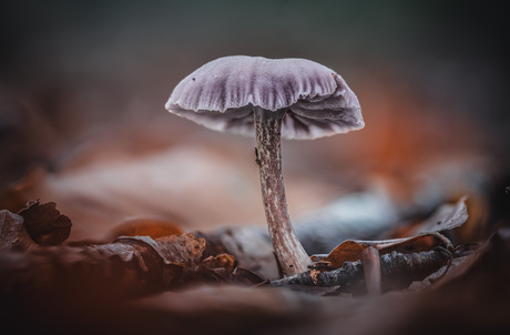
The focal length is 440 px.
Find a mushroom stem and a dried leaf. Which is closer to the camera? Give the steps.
Mushroom stem: at (276, 192), depth ≈ 10.7 cm
Dried leaf: at (401, 243), depth ≈ 8.5 cm
Comparison: 8.5 < 10.7
Answer: dried leaf
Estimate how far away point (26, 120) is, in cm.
14.5
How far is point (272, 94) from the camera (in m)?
0.09
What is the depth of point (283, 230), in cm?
10.4
